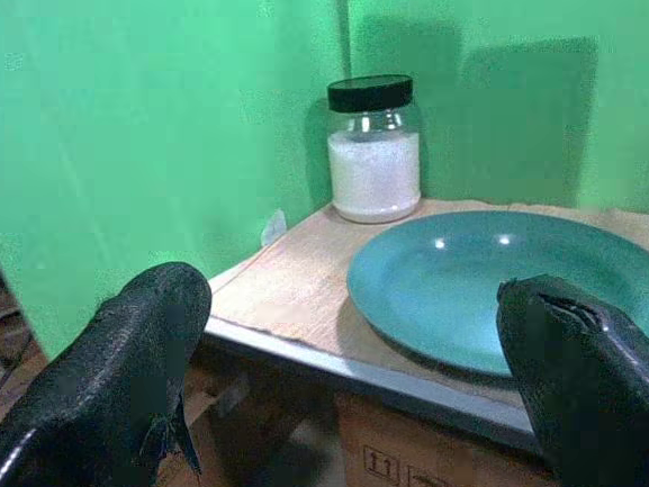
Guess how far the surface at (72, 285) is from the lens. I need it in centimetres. 36.7 centimetres
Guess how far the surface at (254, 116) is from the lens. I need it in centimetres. 48.1 centimetres
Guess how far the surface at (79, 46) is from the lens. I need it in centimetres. 34.1 centimetres
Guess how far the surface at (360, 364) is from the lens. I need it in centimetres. 32.9 centimetres
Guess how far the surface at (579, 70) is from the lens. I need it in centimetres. 45.9 centimetres
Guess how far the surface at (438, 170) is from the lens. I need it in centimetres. 57.2 centimetres
